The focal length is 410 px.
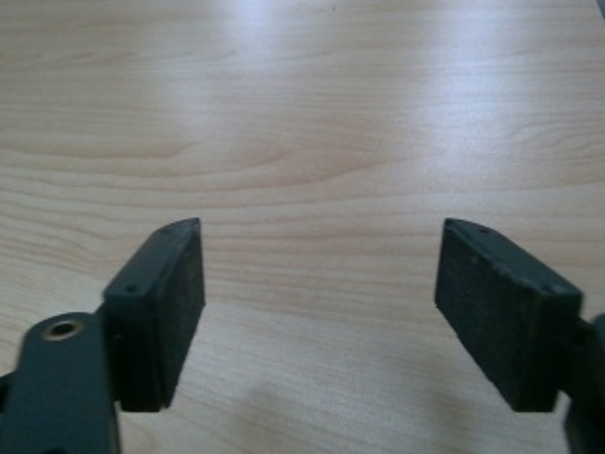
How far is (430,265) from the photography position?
0.142 meters

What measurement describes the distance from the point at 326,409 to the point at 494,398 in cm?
4.5

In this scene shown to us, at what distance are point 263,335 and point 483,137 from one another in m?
0.128

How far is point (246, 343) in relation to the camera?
0.131 metres

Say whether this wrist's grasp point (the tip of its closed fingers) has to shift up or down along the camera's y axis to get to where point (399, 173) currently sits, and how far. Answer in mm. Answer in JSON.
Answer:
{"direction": "up", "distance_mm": 29}

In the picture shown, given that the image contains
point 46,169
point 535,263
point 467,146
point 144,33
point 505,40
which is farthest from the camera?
point 144,33

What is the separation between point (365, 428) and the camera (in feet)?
0.364

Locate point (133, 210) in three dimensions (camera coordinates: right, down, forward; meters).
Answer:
(-0.075, -0.007, 0.179)

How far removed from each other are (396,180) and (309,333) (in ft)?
0.250

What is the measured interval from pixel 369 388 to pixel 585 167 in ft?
0.404

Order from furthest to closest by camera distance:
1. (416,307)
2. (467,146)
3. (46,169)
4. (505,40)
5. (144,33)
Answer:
(144,33)
(505,40)
(46,169)
(467,146)
(416,307)

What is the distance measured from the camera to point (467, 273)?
0.281 feet

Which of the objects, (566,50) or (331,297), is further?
(566,50)

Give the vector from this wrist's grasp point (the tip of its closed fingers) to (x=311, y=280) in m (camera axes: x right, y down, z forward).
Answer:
(-0.002, 0.012, 0.032)

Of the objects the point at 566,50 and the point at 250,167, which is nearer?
the point at 250,167

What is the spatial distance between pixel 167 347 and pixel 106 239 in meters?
0.116

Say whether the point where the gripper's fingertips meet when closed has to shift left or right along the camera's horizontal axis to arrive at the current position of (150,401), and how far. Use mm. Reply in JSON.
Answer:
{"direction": "left", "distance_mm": 31}

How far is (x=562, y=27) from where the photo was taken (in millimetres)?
234

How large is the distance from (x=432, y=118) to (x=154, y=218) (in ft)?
0.444

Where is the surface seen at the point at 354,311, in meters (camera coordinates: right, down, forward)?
(0.017, 0.027, 0.135)

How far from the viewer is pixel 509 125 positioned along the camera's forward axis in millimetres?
185

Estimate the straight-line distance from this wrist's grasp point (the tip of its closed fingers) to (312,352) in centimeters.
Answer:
3.5

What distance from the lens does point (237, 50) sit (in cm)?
27.3

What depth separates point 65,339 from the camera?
0.204 ft

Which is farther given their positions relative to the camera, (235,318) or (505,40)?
(505,40)

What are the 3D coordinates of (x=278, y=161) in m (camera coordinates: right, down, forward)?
(-0.011, -0.030, 0.189)

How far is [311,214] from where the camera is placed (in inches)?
6.50
